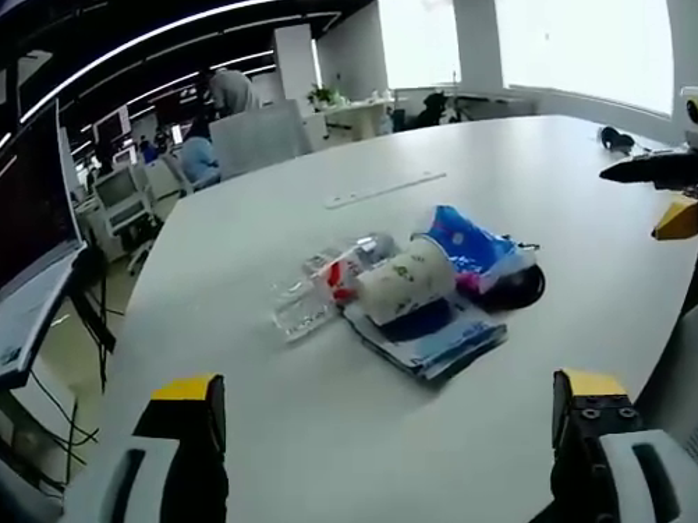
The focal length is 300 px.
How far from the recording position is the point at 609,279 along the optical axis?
0.881ft

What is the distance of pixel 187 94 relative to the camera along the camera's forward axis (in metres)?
2.564

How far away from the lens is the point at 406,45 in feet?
10.914

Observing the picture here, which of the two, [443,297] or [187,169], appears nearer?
[443,297]

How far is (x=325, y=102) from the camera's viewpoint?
335.5 centimetres

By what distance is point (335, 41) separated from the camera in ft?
16.274

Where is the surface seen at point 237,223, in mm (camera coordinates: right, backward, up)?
(-252, -629, 82)

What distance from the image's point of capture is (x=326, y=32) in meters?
5.128

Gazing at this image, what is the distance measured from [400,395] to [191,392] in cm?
18.8

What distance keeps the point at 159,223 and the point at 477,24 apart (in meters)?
3.956

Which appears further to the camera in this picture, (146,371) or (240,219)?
(240,219)

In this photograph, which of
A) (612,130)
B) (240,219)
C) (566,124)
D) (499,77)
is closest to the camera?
(240,219)

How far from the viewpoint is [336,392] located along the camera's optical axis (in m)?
0.248

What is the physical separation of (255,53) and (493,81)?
15.956 feet

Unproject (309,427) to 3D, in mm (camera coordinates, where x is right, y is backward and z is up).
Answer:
(-36, -221, -140)

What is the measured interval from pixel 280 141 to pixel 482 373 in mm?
1319

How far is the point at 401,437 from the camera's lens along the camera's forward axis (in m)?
0.200

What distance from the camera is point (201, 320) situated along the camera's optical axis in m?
0.368

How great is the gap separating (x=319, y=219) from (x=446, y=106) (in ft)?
8.999

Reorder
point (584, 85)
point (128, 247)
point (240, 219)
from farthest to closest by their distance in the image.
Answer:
point (128, 247)
point (584, 85)
point (240, 219)

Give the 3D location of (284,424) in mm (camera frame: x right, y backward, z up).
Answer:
(-59, -226, -142)

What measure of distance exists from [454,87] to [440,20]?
950 millimetres

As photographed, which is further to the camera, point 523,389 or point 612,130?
point 612,130
